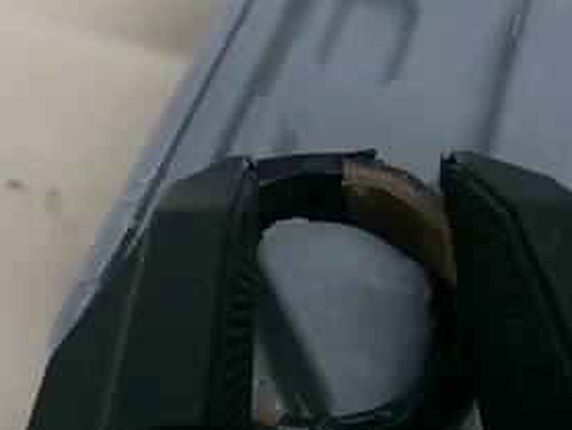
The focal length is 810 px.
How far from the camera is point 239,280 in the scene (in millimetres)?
78

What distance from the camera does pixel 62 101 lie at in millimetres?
147

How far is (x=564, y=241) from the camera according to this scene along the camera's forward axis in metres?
0.074

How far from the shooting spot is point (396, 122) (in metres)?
0.134

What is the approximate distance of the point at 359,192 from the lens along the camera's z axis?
0.362 ft

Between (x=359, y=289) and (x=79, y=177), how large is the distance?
5.7cm

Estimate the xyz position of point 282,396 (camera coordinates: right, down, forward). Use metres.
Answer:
(0.000, 0.022, 0.103)

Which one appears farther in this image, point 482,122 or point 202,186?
point 482,122

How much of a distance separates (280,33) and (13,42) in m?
0.055

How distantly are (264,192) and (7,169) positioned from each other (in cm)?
5.4

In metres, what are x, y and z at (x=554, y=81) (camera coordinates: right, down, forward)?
(0.042, -0.021, 0.126)

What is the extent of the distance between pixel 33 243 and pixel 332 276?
5.3cm

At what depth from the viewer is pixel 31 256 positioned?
0.431ft

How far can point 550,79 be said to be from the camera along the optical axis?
0.126m

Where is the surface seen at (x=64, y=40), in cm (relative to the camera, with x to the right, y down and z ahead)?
(-4.3, -3.4, 15.4)

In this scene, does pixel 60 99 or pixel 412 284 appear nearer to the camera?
pixel 412 284

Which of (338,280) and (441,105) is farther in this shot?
(441,105)

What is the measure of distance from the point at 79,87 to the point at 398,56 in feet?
0.193

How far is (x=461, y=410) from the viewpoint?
0.317 ft

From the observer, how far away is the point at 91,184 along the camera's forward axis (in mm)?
138

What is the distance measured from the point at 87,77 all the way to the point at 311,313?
0.071m
